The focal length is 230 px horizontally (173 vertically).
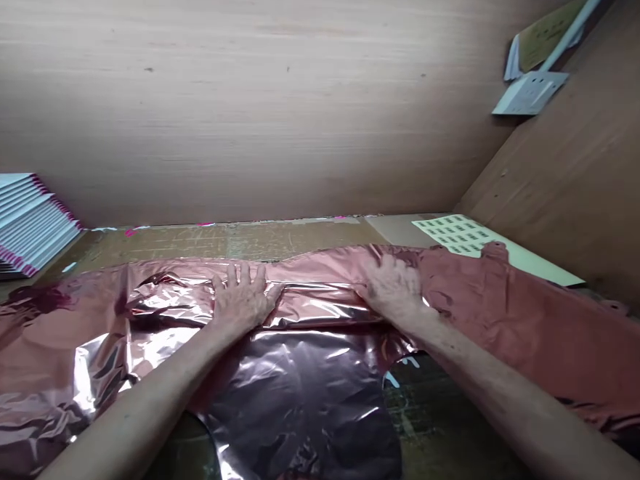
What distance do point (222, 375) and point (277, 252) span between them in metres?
0.293

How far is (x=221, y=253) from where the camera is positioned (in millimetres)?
477

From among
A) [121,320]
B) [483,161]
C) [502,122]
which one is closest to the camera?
[121,320]

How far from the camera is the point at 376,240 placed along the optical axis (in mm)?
583

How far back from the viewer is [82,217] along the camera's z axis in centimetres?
46.8

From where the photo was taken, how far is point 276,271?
1.482 ft

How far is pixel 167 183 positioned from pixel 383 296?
516 mm

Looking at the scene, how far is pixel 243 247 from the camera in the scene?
50.4cm

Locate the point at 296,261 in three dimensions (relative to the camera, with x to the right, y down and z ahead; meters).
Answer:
(-0.051, 0.059, 0.483)

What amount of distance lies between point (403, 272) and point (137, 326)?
404 mm

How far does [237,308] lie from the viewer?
0.329 metres

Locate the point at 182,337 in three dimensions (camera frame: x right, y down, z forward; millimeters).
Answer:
(-199, 187, 312)

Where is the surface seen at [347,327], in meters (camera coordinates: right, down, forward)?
(0.040, 0.175, 0.363)

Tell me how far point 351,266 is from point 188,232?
0.398 meters

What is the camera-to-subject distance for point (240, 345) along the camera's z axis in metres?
0.299

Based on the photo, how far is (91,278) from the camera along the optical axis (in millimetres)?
369

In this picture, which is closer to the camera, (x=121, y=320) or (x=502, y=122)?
(x=121, y=320)

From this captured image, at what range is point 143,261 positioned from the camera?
1.389 ft

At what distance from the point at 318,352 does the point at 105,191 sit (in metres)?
0.601

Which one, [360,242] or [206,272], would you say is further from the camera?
[360,242]

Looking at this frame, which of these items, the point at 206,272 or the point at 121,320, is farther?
the point at 206,272

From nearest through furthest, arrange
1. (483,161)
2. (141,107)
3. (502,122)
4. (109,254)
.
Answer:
(141,107)
(109,254)
(502,122)
(483,161)

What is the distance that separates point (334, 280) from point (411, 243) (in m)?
0.712
